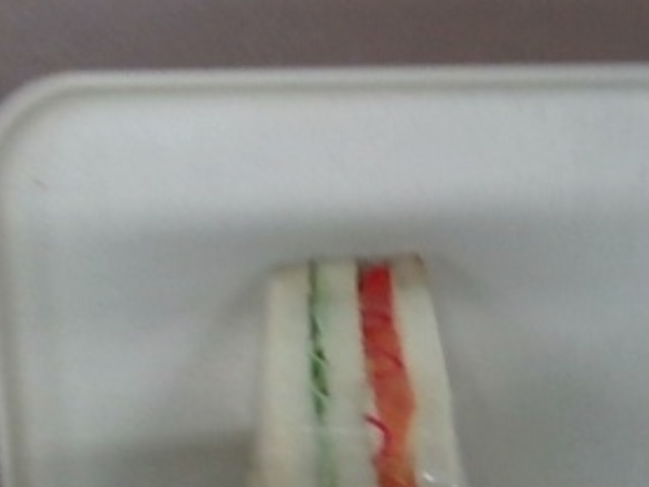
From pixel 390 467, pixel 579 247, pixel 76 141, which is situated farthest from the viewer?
pixel 579 247

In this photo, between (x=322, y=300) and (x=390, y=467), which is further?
(x=322, y=300)

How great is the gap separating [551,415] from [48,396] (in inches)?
6.53

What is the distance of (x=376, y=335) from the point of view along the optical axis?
269mm

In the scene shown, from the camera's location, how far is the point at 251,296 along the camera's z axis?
28.7 cm

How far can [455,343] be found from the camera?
0.976 feet

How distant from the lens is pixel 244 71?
27.8 centimetres

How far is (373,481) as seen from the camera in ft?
0.779

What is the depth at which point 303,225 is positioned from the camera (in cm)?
28.5

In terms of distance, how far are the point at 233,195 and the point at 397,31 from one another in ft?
0.231

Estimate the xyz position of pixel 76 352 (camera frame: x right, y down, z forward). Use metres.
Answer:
(-0.078, 0.035, 0.282)

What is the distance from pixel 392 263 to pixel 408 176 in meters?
0.028

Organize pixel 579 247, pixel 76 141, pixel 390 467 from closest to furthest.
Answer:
pixel 390 467, pixel 76 141, pixel 579 247

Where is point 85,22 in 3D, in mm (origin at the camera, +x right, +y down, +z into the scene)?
(-70, -65, 270)

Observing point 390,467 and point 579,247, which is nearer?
point 390,467

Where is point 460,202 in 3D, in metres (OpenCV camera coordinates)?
(0.043, -0.012, 0.290)

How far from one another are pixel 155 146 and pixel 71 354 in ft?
0.231

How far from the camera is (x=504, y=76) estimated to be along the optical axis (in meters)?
0.276

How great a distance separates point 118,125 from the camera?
10.78 inches

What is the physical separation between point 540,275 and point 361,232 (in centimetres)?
6.1

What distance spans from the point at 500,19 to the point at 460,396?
121mm

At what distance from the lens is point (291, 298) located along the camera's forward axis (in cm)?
28.1
